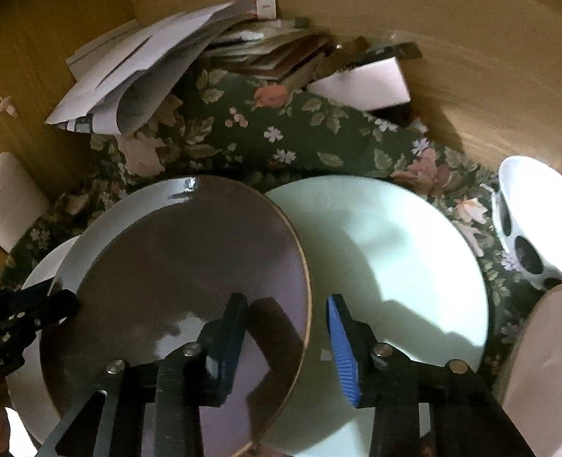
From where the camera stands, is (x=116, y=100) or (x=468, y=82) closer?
(x=116, y=100)

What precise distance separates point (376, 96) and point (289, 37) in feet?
0.250

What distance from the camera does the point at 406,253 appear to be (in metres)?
0.160

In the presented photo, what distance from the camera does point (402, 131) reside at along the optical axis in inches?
6.12

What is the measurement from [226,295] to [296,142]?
4.12 inches

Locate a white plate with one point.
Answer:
(51,265)

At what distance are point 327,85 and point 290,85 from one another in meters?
0.029

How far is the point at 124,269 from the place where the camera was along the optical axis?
0.164 m

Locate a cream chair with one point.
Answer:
[5,201]

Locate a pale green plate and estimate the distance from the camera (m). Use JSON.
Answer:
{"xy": [392, 280], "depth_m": 0.152}

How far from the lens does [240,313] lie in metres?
0.105

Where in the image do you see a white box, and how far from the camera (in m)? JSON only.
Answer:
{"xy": [367, 80], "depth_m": 0.148}

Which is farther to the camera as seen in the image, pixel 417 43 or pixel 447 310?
pixel 417 43

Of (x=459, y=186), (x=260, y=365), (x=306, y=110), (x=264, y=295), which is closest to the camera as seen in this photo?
(x=260, y=365)

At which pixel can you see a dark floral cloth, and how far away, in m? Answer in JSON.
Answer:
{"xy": [300, 138], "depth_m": 0.160}

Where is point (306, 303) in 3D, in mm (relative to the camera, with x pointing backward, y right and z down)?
(-113, 11, 34)

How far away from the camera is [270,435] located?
0.101 m

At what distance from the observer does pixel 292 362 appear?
0.097m

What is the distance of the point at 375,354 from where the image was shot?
0.072 m

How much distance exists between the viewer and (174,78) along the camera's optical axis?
0.135 metres

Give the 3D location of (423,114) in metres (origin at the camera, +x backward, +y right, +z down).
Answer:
(-0.206, 0.137, -0.112)

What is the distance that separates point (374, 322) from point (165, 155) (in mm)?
193
